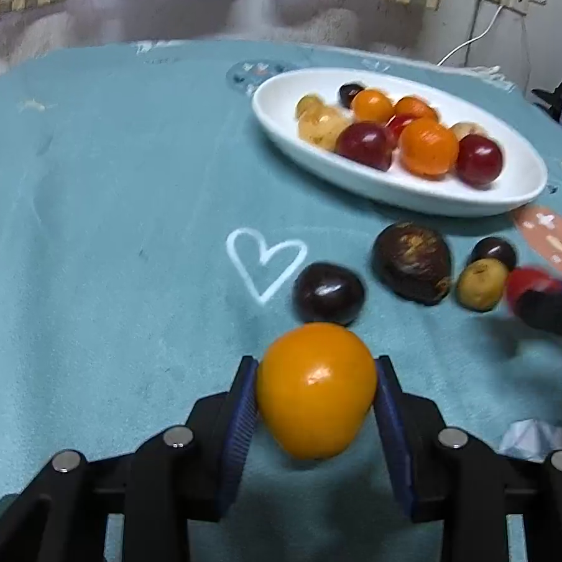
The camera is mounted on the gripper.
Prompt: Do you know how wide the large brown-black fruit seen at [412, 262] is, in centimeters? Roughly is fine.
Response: 4 centimeters.

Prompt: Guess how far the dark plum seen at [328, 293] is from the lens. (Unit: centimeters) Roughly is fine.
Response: 16 centimeters.

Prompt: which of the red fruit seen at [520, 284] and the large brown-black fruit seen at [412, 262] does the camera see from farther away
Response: The large brown-black fruit.

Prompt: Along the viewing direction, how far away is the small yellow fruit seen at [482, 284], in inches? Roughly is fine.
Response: 7 inches.

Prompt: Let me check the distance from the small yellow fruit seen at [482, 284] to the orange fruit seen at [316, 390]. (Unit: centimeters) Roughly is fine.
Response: 12 centimeters.

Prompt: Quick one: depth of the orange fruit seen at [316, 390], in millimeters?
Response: 98 millimeters.

